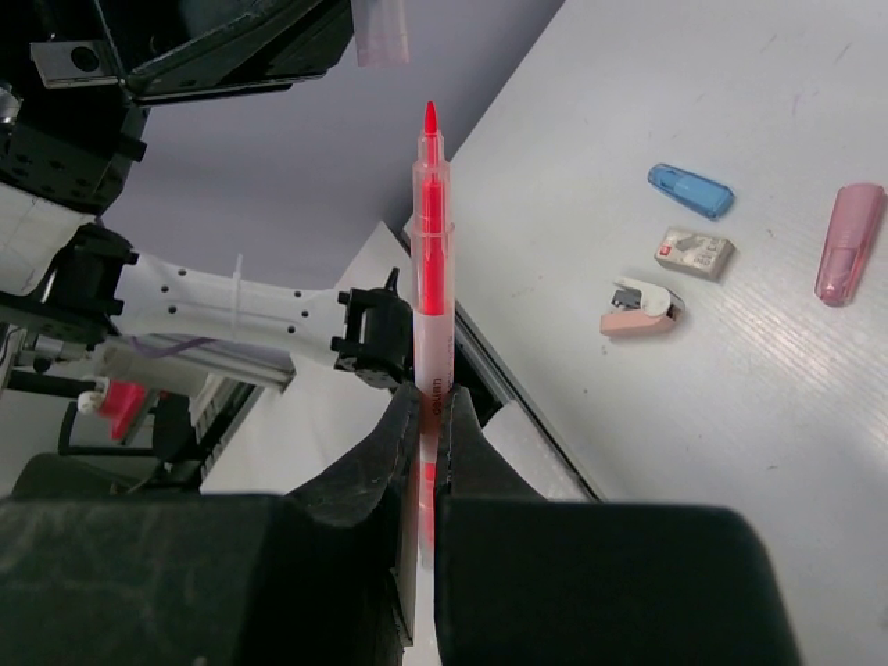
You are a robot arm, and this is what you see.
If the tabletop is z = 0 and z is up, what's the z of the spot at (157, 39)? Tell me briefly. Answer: Measured up from the tabletop, the spot at (157, 39) is at 40.2 centimetres.
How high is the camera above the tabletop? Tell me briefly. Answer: The lens's height over the tabletop is 41.7 centimetres.
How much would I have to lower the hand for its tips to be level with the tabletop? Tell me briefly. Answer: The fingertips are 31.7 centimetres off the tabletop.
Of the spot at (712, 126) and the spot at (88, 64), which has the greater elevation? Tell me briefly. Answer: The one that's higher is the spot at (88, 64).
